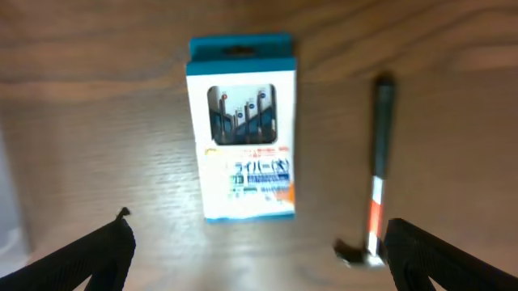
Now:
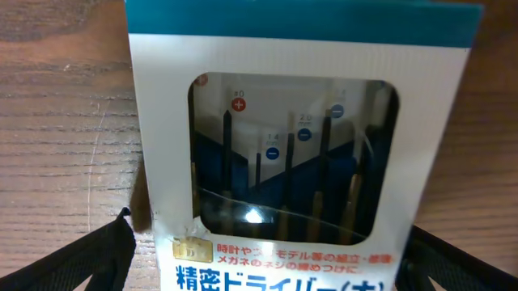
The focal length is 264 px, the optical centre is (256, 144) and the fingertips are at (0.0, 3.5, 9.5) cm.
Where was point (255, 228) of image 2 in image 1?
[235, 142]
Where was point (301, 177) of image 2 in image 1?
[252, 123]
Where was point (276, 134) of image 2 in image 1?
[240, 107]
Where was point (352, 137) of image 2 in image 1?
[270, 105]
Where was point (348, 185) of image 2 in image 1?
[268, 123]
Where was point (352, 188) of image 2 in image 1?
[272, 124]
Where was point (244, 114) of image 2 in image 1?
[227, 100]
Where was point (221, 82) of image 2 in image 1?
[218, 89]
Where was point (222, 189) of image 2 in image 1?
[221, 130]
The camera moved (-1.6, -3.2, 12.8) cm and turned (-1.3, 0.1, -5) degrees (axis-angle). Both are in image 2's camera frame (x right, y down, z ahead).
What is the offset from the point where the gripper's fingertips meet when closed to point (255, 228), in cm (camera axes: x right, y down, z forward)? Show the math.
Match in image 1: (235, 142)
Lens distortion: small
Corrected for the turn = (235, 142) rotated by (1.3, -0.1, 5) degrees = (235, 134)
Disparity in y = 134 - 228 = -94 px
Pixels from centre = 134 - 144 = -10 px
Depth = (focal length * move down - pixels from centre * move ahead) / disparity = (264 * (-3.2) - (-10) * 12.8) / (-94) = (-844.8 - (-128)) / (-94) = -716.8 / (-94) = 7.6 cm
Right of the camera = (x - centre x) * depth / focal length = (255 - 256) * 7.6 / 264 = 0.0 cm
Down from the camera = (y - centre y) * depth / focal length = (228 - 144) * 7.6 / 264 = 2.4 cm
Offset = (right, down, depth) - fingertips = (0.0, 2.4, 7.6) - (0.0, 3.5, 9.5) = (0.0, -1.1, -1.9) cm
Between the fingers? maybe
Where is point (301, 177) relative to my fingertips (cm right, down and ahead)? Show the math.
Match in image 1: (252, 123)
Lens distortion: small
Corrected for the turn = (252, 123) rotated by (1.3, -0.1, 5) degrees = (254, 117)
Disparity in y = 117 - 177 = -60 px
Pixels from centre = 117 - 144 = -27 px
Depth = (focal length * move down - pixels from centre * move ahead) / disparity = (264 * (-3.2) - (-27) * 12.8) / (-60) = (-844.8 - (-345.6)) / (-60) = -499.2 / (-60) = 8.3 cm
Right of the camera = (x - centre x) * depth / focal length = (301 - 256) * 8.3 / 264 = 1.4 cm
Down from the camera = (y - centre y) * depth / focal length = (177 - 144) * 8.3 / 264 = 1.0 cm
Offset = (right, down, depth) - fingertips = (1.4, 1.0, 8.3) - (0.0, 3.5, 9.5) = (1.4, -2.5, -1.2) cm
Between the fingers? no
